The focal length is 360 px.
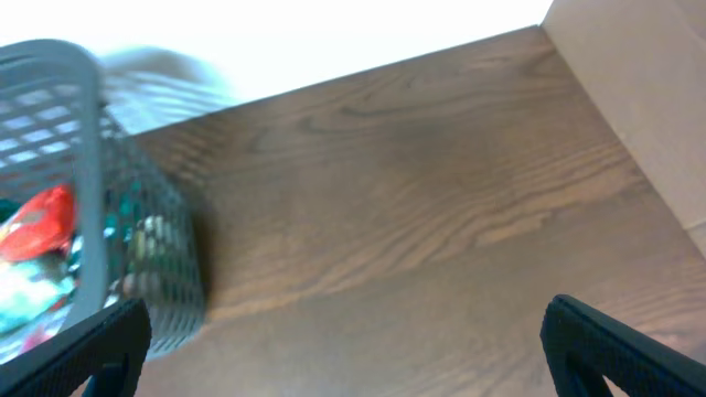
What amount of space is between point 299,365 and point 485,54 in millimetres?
585

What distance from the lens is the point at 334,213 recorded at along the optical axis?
53.6 cm

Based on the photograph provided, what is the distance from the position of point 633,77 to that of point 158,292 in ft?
2.157

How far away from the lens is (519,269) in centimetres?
48.3

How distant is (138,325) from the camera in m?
0.091

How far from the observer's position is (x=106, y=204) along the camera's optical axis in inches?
10.18

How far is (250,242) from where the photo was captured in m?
0.528

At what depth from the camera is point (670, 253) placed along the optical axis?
47.6 cm

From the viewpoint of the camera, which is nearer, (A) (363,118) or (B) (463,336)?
(B) (463,336)

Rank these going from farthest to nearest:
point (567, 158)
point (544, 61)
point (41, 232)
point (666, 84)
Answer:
1. point (544, 61)
2. point (567, 158)
3. point (666, 84)
4. point (41, 232)

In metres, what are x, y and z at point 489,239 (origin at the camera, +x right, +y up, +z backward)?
(0.196, -0.060, -0.502)

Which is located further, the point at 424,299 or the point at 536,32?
the point at 536,32

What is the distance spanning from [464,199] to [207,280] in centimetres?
39.1

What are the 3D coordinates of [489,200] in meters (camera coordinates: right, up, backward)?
(0.205, -0.005, -0.525)

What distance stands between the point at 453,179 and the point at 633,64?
0.287m

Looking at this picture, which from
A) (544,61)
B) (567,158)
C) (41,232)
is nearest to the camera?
(41,232)

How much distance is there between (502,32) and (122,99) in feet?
2.139

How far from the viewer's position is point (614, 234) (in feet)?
1.612

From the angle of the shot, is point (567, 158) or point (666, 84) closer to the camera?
point (666, 84)

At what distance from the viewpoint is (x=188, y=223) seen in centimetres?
51.8

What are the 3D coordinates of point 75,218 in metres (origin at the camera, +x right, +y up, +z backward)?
(-0.315, -0.025, -0.407)

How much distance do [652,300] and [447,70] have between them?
45.0cm

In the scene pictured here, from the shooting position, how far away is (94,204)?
0.252m
